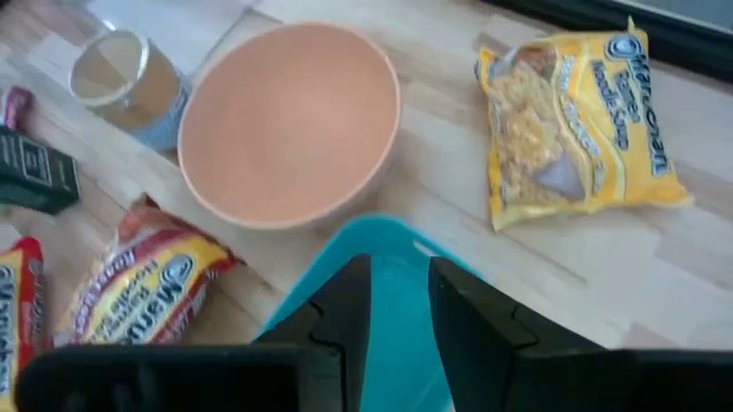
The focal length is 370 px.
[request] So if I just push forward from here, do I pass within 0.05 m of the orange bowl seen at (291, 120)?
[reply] no
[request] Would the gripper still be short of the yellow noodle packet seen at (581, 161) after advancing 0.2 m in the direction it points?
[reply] no
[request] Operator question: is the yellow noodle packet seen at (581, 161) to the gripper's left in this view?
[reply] no
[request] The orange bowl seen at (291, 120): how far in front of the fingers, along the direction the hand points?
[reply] 21.1 cm forward.
